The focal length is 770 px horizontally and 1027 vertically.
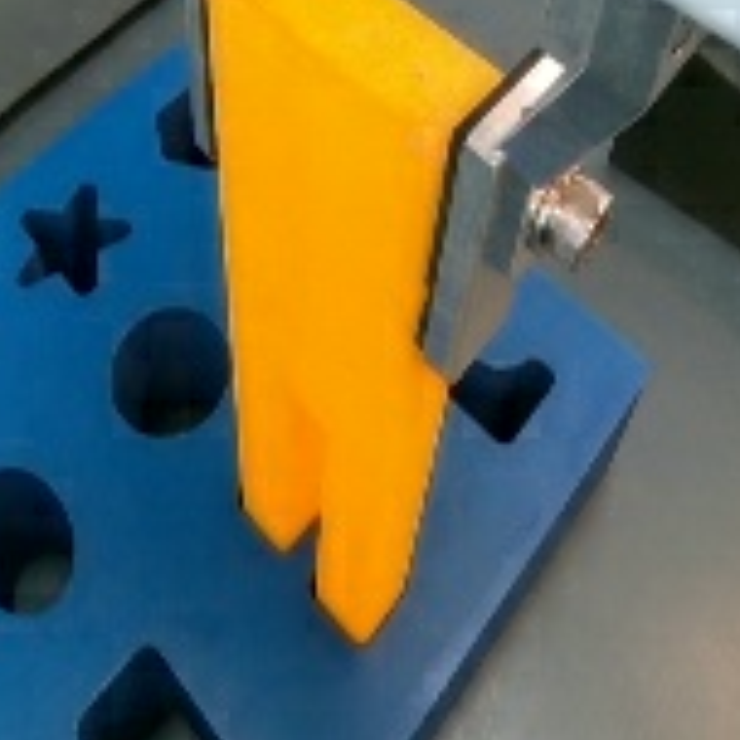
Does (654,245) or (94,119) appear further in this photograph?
(654,245)

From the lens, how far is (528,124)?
0.109 meters

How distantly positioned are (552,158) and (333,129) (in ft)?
0.123

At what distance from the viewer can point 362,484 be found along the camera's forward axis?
17.7 centimetres

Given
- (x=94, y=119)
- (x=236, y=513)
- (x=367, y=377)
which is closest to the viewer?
(x=367, y=377)

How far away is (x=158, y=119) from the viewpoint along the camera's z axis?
0.323 meters

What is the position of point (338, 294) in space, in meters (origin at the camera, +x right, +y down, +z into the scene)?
(-0.006, -0.011, 0.147)

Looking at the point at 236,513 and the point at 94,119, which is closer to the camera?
the point at 236,513

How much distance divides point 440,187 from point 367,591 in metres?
0.108

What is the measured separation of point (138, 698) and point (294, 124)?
0.528 ft

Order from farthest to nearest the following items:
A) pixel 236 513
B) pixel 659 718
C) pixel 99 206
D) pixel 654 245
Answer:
1. pixel 654 245
2. pixel 99 206
3. pixel 659 718
4. pixel 236 513

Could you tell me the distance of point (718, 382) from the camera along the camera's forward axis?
0.335 m

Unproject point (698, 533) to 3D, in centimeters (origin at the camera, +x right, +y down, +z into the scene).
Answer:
(12.4, 4.7, 30.3)

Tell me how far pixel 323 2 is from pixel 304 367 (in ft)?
0.206

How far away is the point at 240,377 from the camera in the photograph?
0.636 ft

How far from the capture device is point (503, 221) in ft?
0.379

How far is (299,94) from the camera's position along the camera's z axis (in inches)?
5.07

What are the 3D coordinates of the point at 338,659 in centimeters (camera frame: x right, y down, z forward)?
(-1.0, 6.3, 22.3)

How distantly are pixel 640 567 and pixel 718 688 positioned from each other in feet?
0.128

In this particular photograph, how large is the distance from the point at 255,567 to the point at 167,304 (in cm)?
8.7

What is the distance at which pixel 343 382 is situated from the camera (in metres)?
0.161

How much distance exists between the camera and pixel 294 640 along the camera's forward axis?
225 millimetres

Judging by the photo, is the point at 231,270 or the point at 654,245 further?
the point at 654,245
